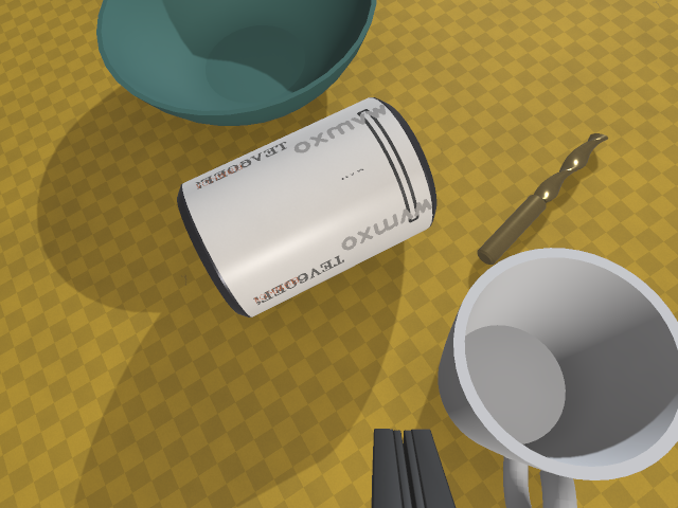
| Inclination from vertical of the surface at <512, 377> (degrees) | 90 deg |
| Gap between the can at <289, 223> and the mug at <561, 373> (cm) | 5 cm |
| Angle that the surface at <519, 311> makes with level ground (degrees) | 86 deg |
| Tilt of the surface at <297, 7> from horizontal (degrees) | 36 deg |
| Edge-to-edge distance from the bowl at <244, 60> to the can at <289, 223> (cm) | 2 cm |
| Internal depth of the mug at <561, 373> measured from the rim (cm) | 8 cm |
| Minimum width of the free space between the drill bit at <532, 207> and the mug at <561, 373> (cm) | 3 cm |
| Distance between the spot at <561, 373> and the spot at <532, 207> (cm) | 9 cm |
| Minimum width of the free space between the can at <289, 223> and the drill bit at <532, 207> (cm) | 3 cm |
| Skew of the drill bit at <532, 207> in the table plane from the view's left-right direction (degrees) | 45 deg |
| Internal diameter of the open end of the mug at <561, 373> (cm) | 7 cm |
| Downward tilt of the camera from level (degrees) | 67 deg |
